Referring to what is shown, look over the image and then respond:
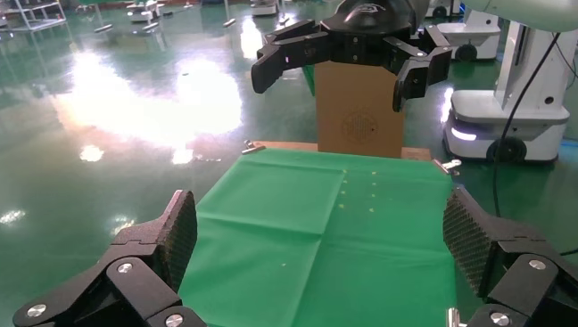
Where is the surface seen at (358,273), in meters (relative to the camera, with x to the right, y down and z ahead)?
(0.133, 0.213, 0.736)

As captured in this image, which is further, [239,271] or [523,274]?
[239,271]

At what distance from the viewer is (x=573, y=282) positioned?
98 mm

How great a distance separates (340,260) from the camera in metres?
0.766

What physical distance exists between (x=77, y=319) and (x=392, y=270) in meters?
0.720

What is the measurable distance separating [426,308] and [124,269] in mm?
673

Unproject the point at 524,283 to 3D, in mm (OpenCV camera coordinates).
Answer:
(60, 31, 96)

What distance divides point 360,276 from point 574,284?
0.662m

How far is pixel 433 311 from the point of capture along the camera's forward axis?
0.665 m

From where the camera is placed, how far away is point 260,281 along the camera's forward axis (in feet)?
2.349

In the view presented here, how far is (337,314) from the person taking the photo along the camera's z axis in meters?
0.659

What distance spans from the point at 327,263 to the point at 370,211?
20.1 centimetres

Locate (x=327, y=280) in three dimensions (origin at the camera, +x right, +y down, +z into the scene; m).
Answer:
(0.073, 0.221, 0.723)

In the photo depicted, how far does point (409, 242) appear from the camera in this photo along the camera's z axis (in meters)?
0.814

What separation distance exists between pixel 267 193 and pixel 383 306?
393 mm

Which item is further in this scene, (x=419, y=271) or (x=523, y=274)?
(x=419, y=271)

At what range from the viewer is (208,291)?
27.22 inches

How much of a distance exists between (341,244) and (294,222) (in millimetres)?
117

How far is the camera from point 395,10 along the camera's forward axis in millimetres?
326

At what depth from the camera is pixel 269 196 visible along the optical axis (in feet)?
3.076
